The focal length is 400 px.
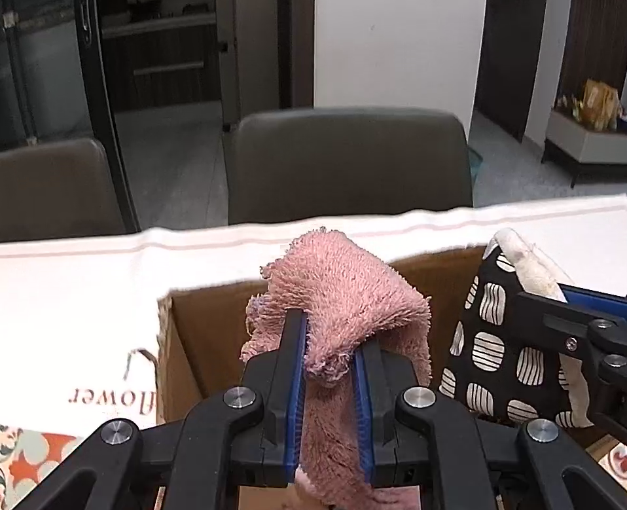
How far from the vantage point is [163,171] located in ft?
7.23

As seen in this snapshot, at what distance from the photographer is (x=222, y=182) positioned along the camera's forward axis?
2.09m

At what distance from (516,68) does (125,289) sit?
3.04 meters

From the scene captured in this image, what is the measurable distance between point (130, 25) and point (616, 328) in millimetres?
3357

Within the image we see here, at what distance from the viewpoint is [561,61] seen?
1980mm

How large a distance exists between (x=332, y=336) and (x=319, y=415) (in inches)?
1.41

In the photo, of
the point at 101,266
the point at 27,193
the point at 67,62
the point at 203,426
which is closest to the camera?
the point at 203,426

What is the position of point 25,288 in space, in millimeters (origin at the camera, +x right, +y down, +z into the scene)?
(-368, 51, 418)

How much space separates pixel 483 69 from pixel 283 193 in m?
3.19

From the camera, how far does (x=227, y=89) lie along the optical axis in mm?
1429

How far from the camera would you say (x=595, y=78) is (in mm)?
2004

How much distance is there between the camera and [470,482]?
55 mm

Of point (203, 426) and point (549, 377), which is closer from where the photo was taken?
point (203, 426)

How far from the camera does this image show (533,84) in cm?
233.1

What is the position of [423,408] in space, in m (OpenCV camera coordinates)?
(0.022, 0.031, 0.075)

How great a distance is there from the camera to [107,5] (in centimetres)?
261.8

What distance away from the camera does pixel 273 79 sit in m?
1.34

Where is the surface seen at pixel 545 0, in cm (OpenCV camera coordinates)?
(156.0, -167.2, 196.7)

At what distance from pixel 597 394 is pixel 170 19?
3272mm

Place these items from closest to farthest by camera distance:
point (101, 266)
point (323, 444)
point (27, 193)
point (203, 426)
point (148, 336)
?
1. point (203, 426)
2. point (323, 444)
3. point (148, 336)
4. point (101, 266)
5. point (27, 193)

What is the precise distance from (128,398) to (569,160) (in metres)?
2.58

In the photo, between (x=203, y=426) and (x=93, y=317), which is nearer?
(x=203, y=426)

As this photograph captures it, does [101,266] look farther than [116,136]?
No
